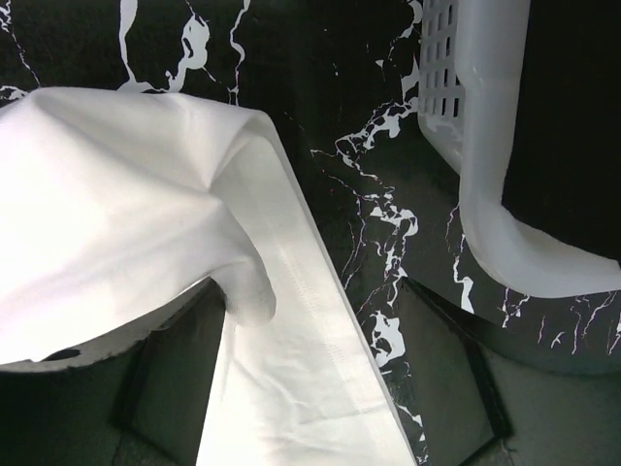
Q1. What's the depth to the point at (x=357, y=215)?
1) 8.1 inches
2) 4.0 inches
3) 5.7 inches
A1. 1

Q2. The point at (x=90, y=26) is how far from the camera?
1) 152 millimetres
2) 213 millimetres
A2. 1

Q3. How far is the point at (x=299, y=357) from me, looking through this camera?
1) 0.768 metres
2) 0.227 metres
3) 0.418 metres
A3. 2

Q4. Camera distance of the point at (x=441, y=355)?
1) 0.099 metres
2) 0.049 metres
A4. 1

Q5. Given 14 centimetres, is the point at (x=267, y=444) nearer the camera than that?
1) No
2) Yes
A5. 1

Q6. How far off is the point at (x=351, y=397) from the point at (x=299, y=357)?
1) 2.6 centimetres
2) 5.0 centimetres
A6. 2

